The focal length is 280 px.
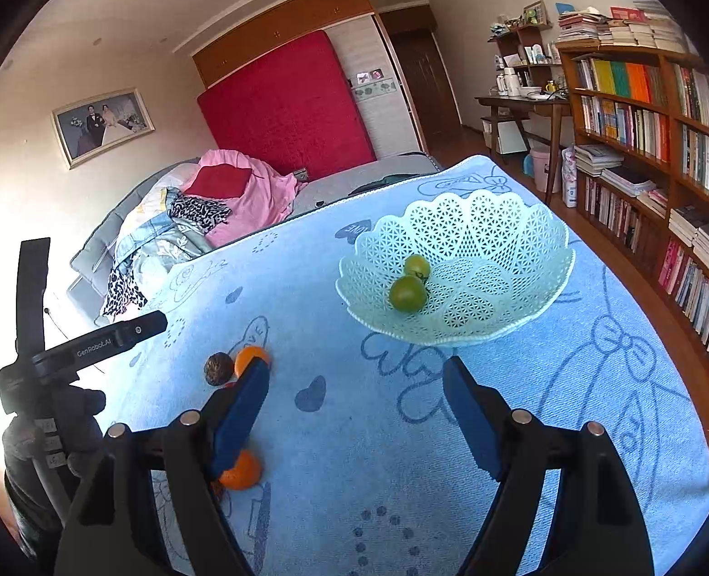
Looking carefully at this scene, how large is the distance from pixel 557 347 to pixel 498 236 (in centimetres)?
14.4

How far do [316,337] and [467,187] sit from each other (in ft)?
1.094

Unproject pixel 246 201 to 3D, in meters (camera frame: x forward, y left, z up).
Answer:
(1.589, 0.669, 0.538)

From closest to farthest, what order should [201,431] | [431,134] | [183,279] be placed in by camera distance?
[201,431] → [183,279] → [431,134]

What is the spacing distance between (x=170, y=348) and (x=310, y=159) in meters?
2.989

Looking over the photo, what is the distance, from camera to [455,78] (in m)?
3.513

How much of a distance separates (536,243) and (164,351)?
527 mm

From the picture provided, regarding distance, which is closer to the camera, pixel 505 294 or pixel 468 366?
pixel 468 366

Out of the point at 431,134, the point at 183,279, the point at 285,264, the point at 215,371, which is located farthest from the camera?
the point at 431,134

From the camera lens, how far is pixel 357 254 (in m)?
0.295

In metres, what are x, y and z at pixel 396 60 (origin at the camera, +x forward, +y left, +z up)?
(2.465, -0.499, 2.673)

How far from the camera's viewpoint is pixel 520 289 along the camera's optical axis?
0.749 feet

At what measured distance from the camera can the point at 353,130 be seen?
2.709 metres

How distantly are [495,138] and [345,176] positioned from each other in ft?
5.108

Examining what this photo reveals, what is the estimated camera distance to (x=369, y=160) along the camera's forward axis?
2897 millimetres

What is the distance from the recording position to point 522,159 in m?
2.234

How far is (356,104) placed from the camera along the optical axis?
101.63 inches

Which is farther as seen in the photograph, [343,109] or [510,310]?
[343,109]

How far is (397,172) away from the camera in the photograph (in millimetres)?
1775

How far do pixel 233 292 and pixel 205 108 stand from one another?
3588mm

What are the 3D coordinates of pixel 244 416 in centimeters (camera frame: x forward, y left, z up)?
(8.4, 3.8, -4.4)

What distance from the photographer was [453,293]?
0.262 m

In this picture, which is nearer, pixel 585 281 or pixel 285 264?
pixel 585 281
